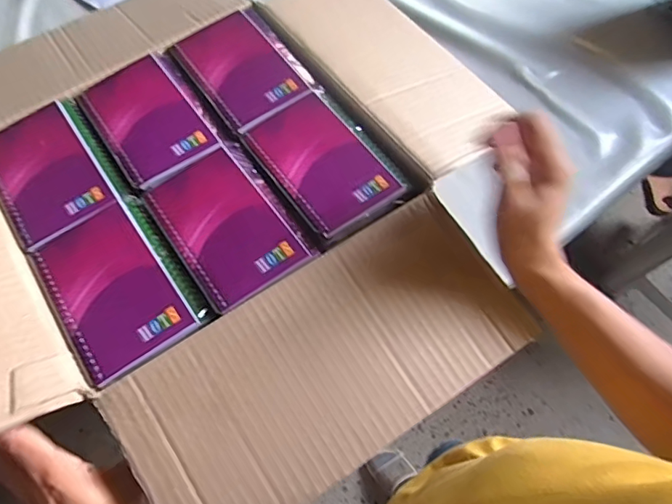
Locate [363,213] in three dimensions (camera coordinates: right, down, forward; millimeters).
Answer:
(22, -31, 407)

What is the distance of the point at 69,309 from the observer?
1.247 feet

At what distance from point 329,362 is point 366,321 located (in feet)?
0.133

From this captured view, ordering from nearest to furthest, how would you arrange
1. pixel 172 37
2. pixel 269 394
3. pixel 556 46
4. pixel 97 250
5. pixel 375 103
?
pixel 269 394, pixel 97 250, pixel 375 103, pixel 172 37, pixel 556 46

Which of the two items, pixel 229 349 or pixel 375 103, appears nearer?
pixel 229 349

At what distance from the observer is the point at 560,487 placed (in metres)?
0.238

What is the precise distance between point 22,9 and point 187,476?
1101 millimetres

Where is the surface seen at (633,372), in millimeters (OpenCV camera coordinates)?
(216, 88, 368)

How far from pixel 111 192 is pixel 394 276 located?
24.5 centimetres

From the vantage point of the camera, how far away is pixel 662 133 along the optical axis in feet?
2.742

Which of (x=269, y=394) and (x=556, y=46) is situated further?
(x=556, y=46)

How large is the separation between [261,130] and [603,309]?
1.027ft

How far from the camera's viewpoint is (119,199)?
1.397 ft

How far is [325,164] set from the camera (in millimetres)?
427

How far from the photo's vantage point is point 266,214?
1.339 ft

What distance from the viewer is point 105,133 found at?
456 mm

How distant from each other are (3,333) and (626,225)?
2.038m

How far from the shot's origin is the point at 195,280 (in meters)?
0.388

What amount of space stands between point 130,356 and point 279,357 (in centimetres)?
10.6

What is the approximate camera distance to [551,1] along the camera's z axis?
3.298 feet

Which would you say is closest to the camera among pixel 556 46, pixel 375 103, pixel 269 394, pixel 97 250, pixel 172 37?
pixel 269 394

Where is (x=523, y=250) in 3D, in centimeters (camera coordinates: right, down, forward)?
(13.5, -0.1, 36.5)

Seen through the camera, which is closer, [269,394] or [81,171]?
[269,394]
